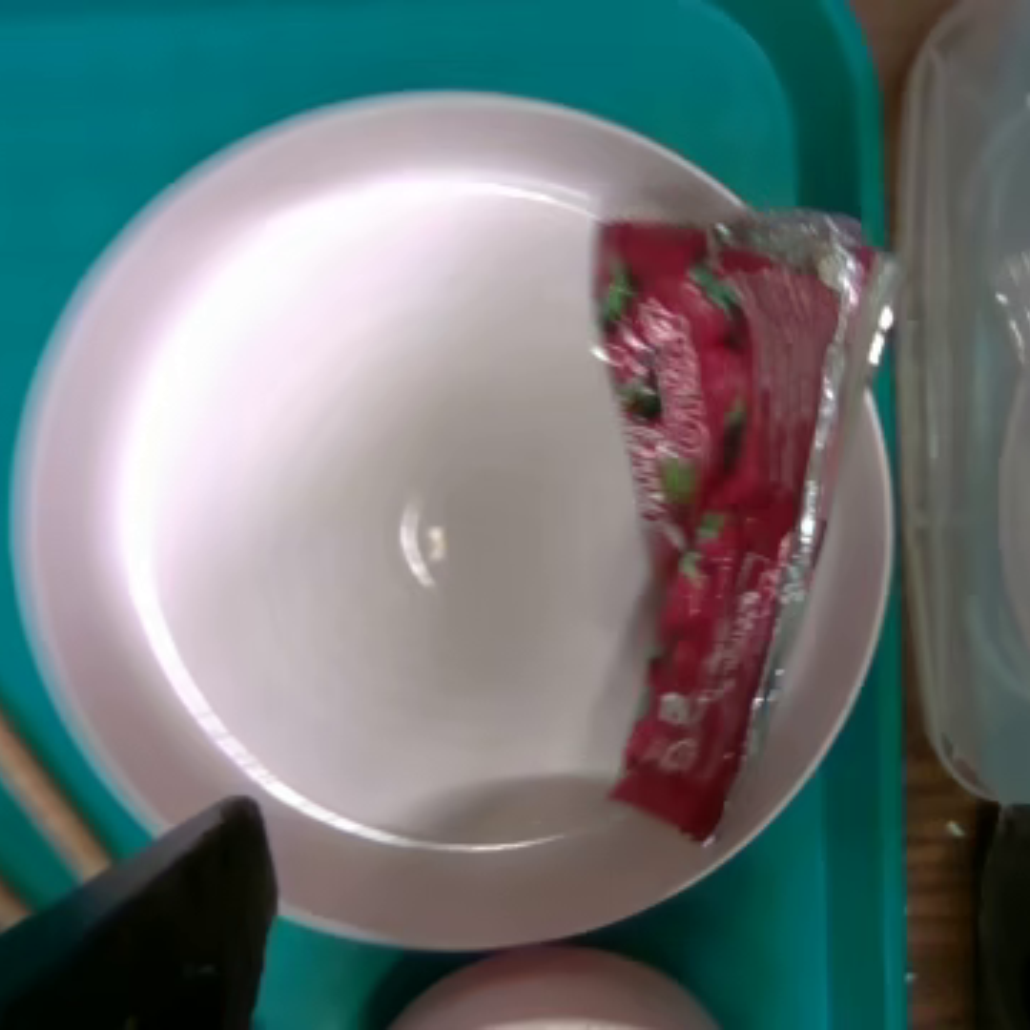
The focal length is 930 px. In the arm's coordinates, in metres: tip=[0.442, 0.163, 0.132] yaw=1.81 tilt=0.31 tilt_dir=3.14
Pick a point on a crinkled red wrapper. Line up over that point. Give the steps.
Crinkled red wrapper: at (742, 304)
Where the gripper would land: (585, 590)
Gap right in the picture ≈ 0.030 m
Gap up in the picture ≈ 0.065 m
Picture right, in the arm's axes = (cos(yaw), sin(yaw)) = (cos(1.81), sin(1.81)) = (-0.237, 0.972)
Picture up, in the arm's axes = (-sin(yaw), cos(yaw)) = (-0.972, -0.237)
Move = gap right × picture right + gap up × picture up = 0.030 × (-0.237, 0.972) + 0.065 × (-0.972, -0.237) = (-0.070, 0.014) m
New position = tip + move = (0.442, 0.163) + (-0.070, 0.014) = (0.372, 0.177) m
Length of the move = √((-0.070)² + 0.014²) = 0.071 m
Lined up already (within 0.02 m)? 0.071 ≥ 0.02, so no
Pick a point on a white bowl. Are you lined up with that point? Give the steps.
White bowl: at (330, 547)
Where the gripper would land: (585, 590)
Gap right in the picture ≈ -0.059 m
Gap up in the picture ≈ 0.010 m
Picture right, in the arm's axes = (cos(yaw), sin(yaw)) = (cos(1.81), sin(1.81)) = (-0.237, 0.972)
Picture up, in the arm's axes = (-sin(yaw), cos(yaw)) = (-0.972, -0.237)
Move = gap right × picture right + gap up × picture up = -0.059 × (-0.237, 0.972) + 0.010 × (-0.972, -0.237) = (0.004, -0.060) m
New position = tip + move = (0.442, 0.163) + (0.004, -0.060) = (0.446, 0.103) m
Length of the move = √(0.004² + (-0.060)²) = 0.060 m
Lined up (within 0.02 m)? 0.060 ≥ 0.02, so no
